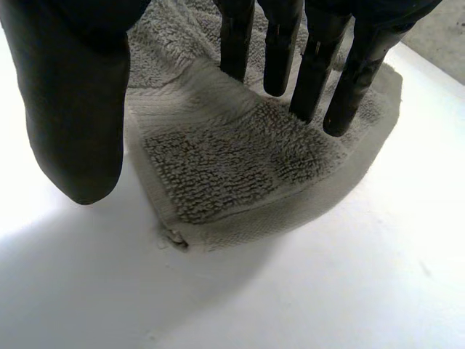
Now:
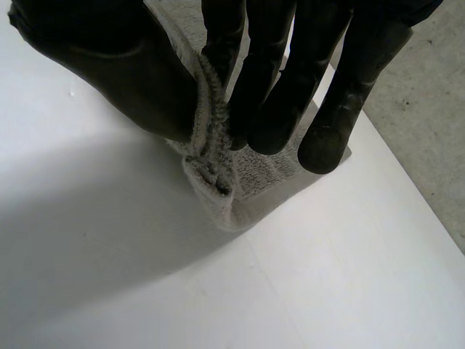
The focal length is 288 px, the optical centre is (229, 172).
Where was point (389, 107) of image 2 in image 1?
[443, 36]
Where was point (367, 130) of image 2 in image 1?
[426, 66]
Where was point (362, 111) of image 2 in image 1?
[413, 51]
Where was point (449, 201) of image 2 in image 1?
out of view
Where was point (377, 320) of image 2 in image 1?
out of view
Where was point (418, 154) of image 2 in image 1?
out of view
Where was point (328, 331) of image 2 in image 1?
out of view
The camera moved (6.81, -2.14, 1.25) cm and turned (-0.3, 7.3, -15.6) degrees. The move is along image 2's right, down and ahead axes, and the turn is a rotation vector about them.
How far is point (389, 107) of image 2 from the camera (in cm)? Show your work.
In image 1: (443, 36)
Lens distortion: small
Without the rotation = (443, 36) rotated by (0.3, -7.3, 15.6) degrees = (417, 99)
Shift in x = 417 - 389 = 28 px
Pixels from centre = 417 - 229 = 188 px
Depth = (focal length * move right - pixels from centre * move ahead) / shift = (288 * 6.81 - 188 * 1.25) / 28 = (1961.28 - 235) / 28 = 1726.28 / 28 = 61.7 cm
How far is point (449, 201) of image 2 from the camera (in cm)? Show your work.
In image 1: out of view, so can't triangulate
Depth by eye: about 57.5 cm
